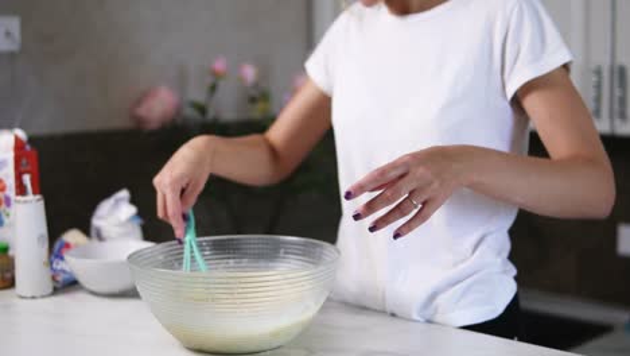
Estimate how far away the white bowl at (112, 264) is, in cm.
131.1
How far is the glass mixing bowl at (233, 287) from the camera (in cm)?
99.2
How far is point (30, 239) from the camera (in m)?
1.34
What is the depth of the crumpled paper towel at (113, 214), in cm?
150.7
